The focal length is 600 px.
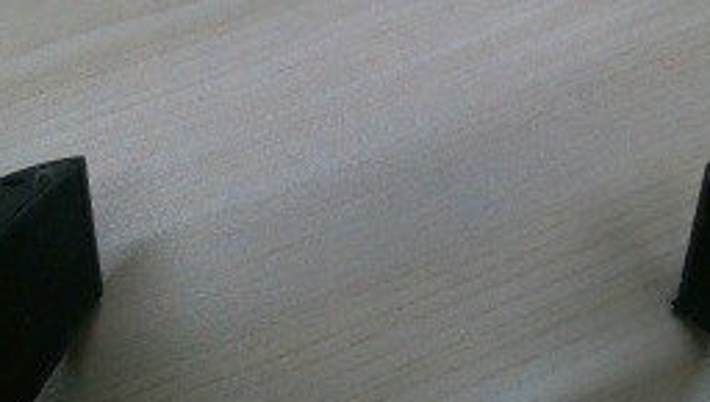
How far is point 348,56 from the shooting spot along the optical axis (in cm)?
11.4

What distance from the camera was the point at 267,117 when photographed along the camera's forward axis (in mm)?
108

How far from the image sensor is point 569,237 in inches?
3.99

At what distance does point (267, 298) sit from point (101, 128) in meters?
0.044

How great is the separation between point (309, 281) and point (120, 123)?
0.045m

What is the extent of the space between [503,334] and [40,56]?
0.321ft

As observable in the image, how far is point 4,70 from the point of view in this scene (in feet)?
0.362

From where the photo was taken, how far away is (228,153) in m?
0.105

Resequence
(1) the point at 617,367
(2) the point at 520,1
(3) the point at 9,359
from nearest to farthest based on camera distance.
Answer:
(3) the point at 9,359 → (1) the point at 617,367 → (2) the point at 520,1

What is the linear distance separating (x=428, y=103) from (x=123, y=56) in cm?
5.9

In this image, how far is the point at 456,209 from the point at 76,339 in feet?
0.210

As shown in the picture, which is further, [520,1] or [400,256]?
[520,1]

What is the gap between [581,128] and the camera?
0.109 metres

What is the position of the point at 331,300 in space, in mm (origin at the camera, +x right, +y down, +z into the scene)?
(-4, 16, 96)

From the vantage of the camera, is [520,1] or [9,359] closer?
[9,359]

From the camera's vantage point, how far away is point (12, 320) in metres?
0.069

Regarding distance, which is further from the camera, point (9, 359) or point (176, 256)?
point (176, 256)

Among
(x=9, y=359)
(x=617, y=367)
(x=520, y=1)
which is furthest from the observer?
(x=520, y=1)

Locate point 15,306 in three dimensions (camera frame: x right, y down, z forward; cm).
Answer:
(-3.9, 1.2, 6.9)

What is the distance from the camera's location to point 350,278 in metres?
0.098

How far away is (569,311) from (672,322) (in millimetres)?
16

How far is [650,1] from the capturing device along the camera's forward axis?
0.121m

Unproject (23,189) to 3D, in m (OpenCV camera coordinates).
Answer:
(-0.042, -0.001, 0.074)
